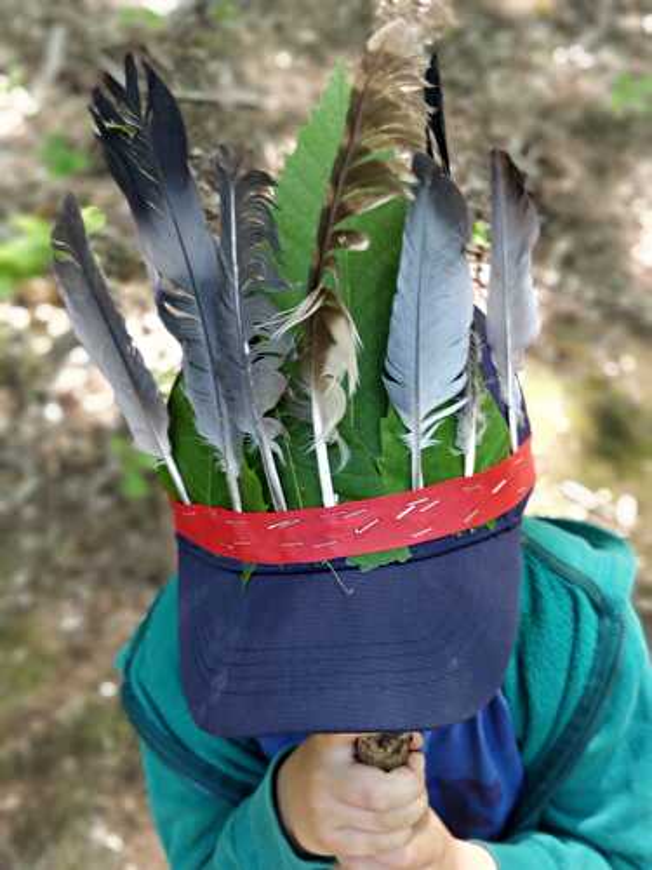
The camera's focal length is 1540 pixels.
Q1. What would the cap visor measure tip to tip? (Unit: centimetres) Use a full sentence.
A1. The length of the cap visor is about 15.9 cm.

Q2. What gripper opening do I need for the white tipped feather near (430,312)? (Unit: centimetres) Use a full sentence.
A2. The width of the white tipped feather near (430,312) is 3.6 cm.

Q3. What's the actual width across the red tape band? (Unit: centimetres) Use a full sentence.
A3. Side to side, the width of the red tape band is about 2.3 cm.

